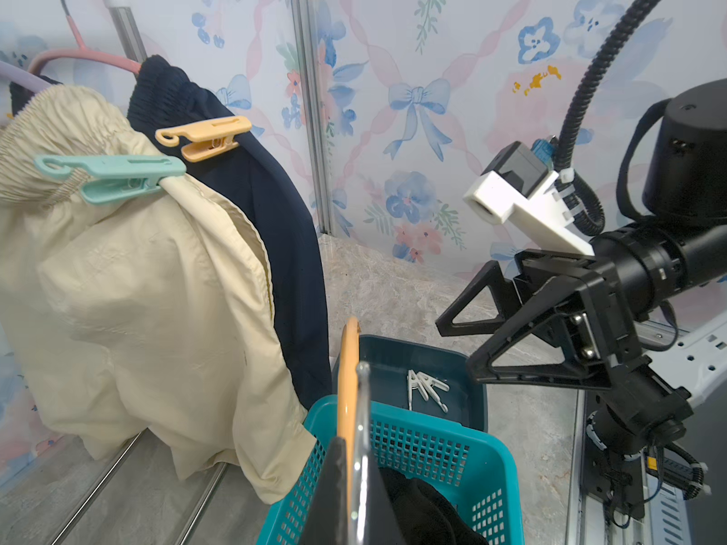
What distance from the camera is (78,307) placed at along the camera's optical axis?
245 mm

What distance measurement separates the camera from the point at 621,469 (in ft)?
1.435

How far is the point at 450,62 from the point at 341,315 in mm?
530

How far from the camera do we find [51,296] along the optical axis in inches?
9.71

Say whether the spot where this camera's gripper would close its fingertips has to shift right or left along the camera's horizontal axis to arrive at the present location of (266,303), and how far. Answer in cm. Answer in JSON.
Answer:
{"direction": "left", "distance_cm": 7.8}

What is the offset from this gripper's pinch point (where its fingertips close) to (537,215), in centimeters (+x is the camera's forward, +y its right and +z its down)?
(10.9, 11.6, -8.7)

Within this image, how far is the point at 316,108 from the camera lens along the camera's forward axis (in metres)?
0.789

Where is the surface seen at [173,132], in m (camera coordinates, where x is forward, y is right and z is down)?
(0.201, -0.126, -0.087)

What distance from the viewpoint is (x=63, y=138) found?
190 millimetres

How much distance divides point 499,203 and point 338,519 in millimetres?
193

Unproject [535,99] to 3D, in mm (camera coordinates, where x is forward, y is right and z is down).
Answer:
(566, 312, -293)

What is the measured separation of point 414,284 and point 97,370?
61.4 centimetres

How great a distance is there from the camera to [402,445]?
0.421 m

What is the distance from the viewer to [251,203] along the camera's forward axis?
281 millimetres

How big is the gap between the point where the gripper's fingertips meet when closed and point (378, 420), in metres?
0.350

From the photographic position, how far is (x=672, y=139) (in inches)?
7.06

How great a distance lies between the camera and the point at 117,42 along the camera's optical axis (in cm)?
45.0

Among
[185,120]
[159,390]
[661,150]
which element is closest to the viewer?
[661,150]

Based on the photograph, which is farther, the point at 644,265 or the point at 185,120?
the point at 185,120

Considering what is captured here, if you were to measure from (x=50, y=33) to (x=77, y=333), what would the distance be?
0.384m

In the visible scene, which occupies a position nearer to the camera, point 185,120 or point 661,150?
point 661,150

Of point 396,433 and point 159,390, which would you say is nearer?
point 159,390

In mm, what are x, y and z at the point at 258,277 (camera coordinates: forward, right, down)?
(235, -82, 4)

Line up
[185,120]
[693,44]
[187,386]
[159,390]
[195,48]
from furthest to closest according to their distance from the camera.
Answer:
[195,48] > [693,44] > [159,390] > [187,386] > [185,120]

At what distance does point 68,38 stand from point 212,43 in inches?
8.71

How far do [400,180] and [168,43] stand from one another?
525 millimetres

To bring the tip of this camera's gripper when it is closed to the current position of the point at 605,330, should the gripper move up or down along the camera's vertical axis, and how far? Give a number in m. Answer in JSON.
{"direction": "up", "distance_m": 0.021}
